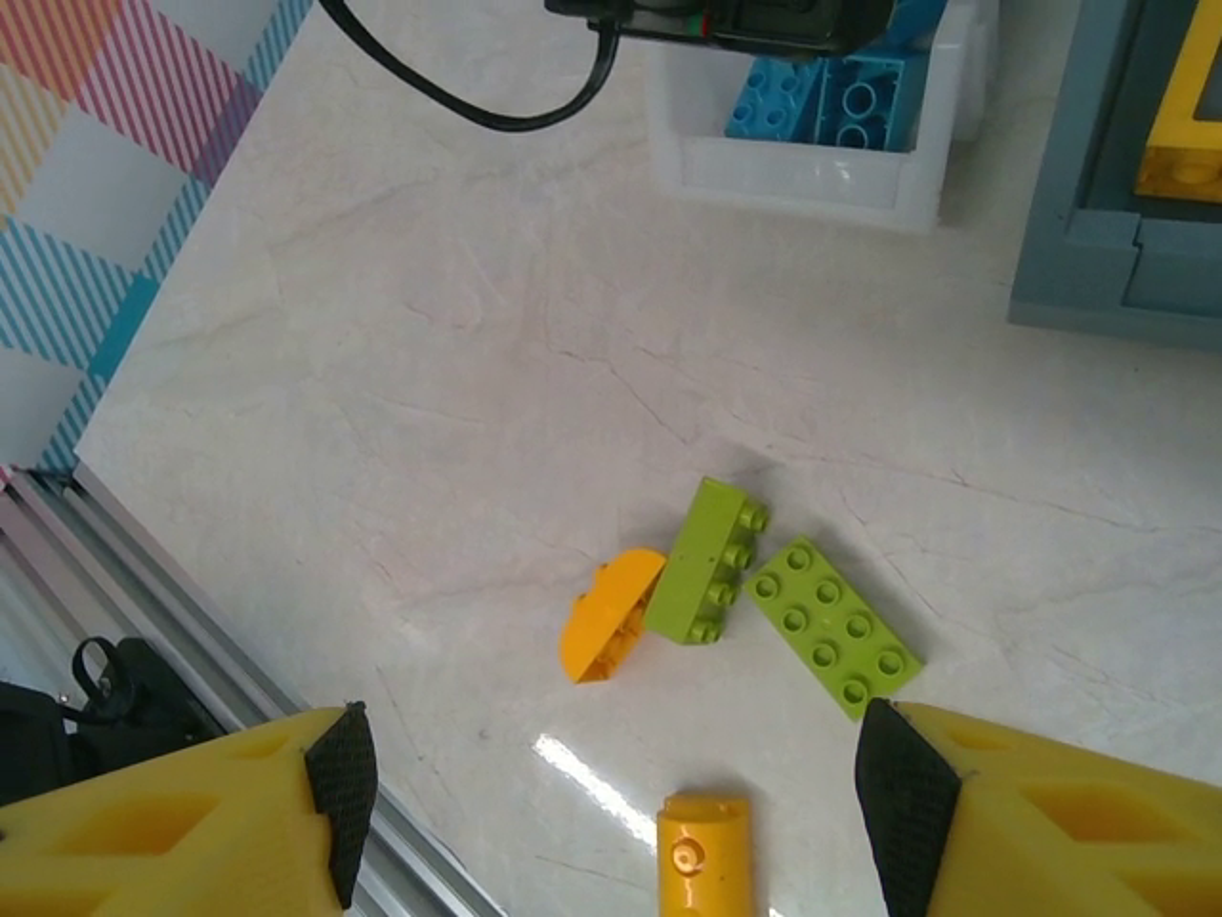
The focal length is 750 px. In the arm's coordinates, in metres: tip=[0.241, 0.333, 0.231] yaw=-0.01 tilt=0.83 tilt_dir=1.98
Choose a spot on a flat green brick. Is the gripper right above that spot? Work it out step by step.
Flat green brick: pixel (835, 627)
Where the gripper would land: (839, 699)
Offset right in the image ≈ 0.000 m
Offset up in the image ≈ 0.025 m
Image right, in the arm's axes = (cos(yaw), sin(yaw)) = (cos(-0.01), sin(-0.01)) = (1.000, -0.010)
Image up, in the arm's axes = (-sin(yaw), cos(yaw)) = (0.010, 1.000)
Move = offset right · image right + offset up · image up = 0.000 · (1.000, -0.010) + 0.025 · (0.010, 1.000) = (0.000, 0.025) m
New position = tip + move = (0.241, 0.333) + (0.000, 0.025) = (0.241, 0.358) m
Length of the move = √(0.000² + 0.025²) = 0.025 m
Lined up (within 0.02 m)? 0.025 ≥ 0.02, so no
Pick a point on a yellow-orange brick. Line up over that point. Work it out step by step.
Yellow-orange brick: pixel (701, 860)
Where the gripper would land: (839, 699)
Offset right in the image ≈ -0.052 m
Offset up in the image ≈ -0.055 m
Image right, in the arm's axes = (cos(yaw), sin(yaw)) = (cos(-0.01), sin(-0.01)) = (1.000, -0.010)
Image up, in the arm's axes = (-sin(yaw), cos(yaw)) = (0.010, 1.000)
Move = offset right · image right + offset up · image up = -0.052 · (1.000, -0.010) + (-0.055) · (0.010, 1.000) = (-0.053, -0.054) m
New position = tip + move = (0.241, 0.333) + (-0.053, -0.054) = (0.188, 0.279) m
Length of the move = √((-0.053)² + (-0.054)²) = 0.076 m
Lined up already (within 0.02 m)? 0.076 ≥ 0.02, so no
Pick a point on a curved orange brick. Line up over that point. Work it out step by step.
Curved orange brick: pixel (611, 614)
Where the gripper would land: (839, 699)
Offset right in the image ≈ -0.083 m
Offset up in the image ≈ 0.033 m
Image right, in the arm's axes = (cos(yaw), sin(yaw)) = (cos(-0.01), sin(-0.01)) = (1.000, -0.010)
Image up, in the arm's axes = (-sin(yaw), cos(yaw)) = (0.010, 1.000)
Move = offset right · image right + offset up · image up = -0.083 · (1.000, -0.010) + 0.033 · (0.010, 1.000) = (-0.083, 0.034) m
New position = tip + move = (0.241, 0.333) + (-0.083, 0.034) = (0.158, 0.367) m
Length of the move = √((-0.083)² + 0.034²) = 0.090 m
Lined up already (within 0.02 m)? 0.090 ≥ 0.02, so no
